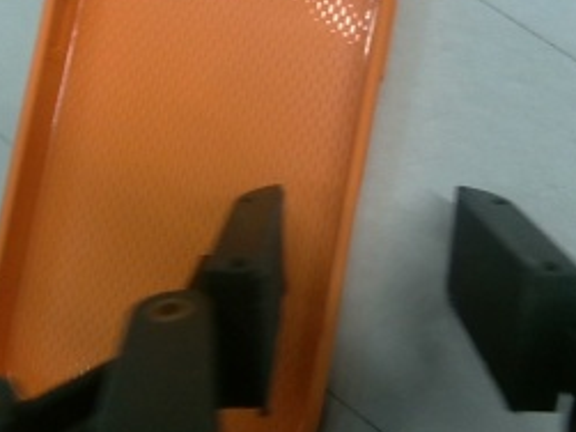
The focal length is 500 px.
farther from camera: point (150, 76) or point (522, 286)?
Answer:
point (150, 76)
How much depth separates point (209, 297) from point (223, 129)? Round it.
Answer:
approx. 3 centimeters
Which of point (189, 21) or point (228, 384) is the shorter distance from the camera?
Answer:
point (228, 384)
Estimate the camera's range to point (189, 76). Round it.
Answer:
approx. 10 centimeters
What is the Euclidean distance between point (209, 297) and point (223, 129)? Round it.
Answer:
approx. 4 centimeters
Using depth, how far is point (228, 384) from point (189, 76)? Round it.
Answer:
approx. 6 centimeters
